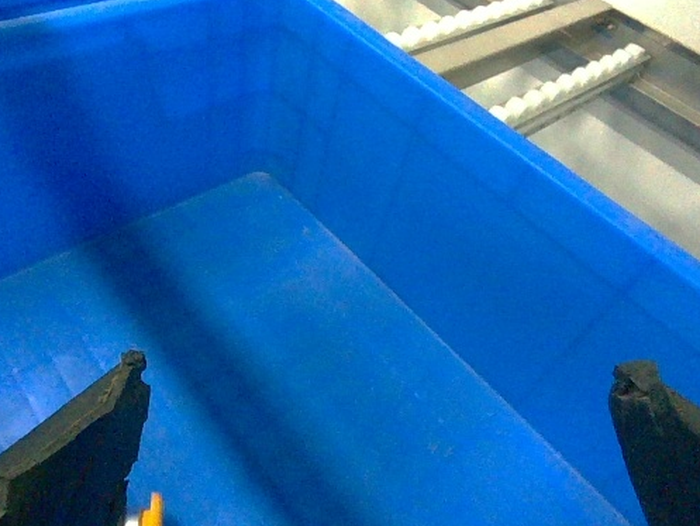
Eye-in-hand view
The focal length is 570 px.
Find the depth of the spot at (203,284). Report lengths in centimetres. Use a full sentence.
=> The camera sees the spot at (203,284) at a depth of 38.3 centimetres.
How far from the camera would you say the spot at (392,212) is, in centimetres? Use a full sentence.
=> The distance from the camera to the spot at (392,212) is 36.2 centimetres.
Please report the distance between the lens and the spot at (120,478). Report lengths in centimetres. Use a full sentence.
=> The spot at (120,478) sits 9.1 centimetres from the camera.
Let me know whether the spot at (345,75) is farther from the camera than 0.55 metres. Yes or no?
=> no
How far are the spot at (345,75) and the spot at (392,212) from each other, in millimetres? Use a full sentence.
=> The actual distance between the spot at (345,75) and the spot at (392,212) is close to 89 millimetres.
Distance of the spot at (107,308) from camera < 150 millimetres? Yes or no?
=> no
